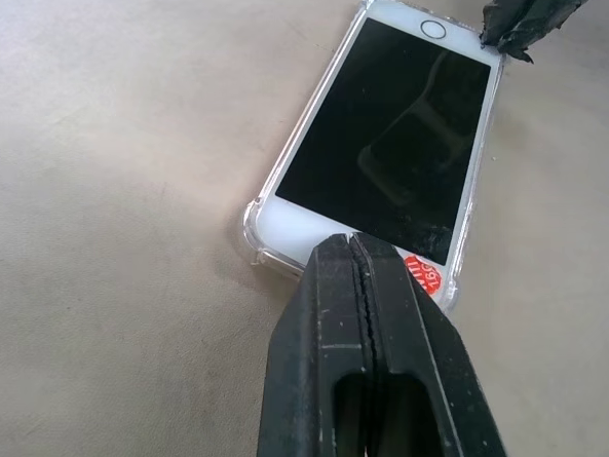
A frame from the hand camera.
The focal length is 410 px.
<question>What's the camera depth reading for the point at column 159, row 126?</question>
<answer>0.117 metres</answer>
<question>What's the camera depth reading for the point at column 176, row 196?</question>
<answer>0.108 metres</answer>
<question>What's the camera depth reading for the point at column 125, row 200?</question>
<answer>0.106 metres</answer>
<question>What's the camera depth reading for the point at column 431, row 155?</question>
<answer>0.120 metres</answer>
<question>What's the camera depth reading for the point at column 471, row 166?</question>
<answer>0.120 metres</answer>
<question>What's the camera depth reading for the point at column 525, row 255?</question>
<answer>0.117 metres</answer>
